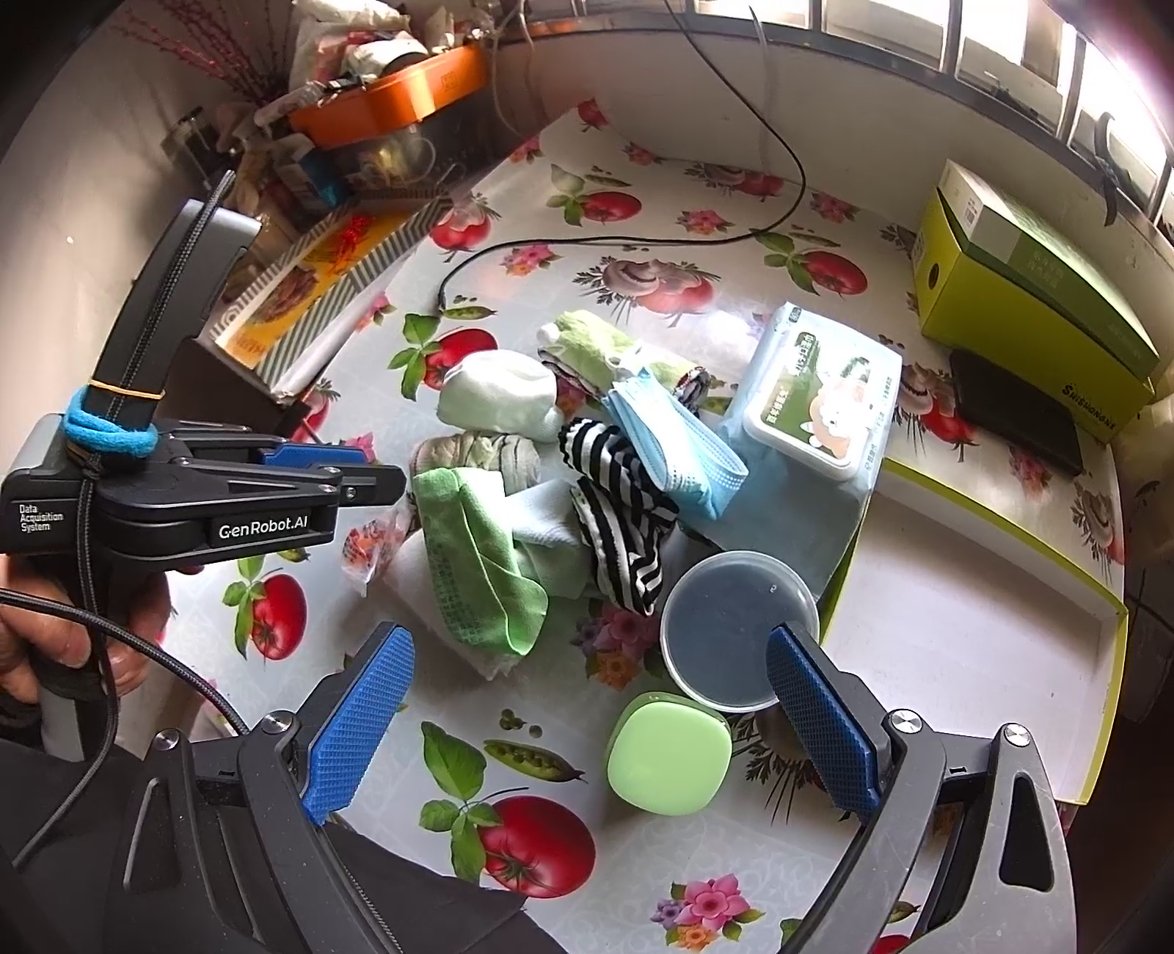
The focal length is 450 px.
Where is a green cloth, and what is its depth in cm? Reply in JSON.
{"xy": [491, 607], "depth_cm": 21.4}
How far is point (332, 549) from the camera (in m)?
0.296
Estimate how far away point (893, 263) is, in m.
0.344
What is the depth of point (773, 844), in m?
0.177
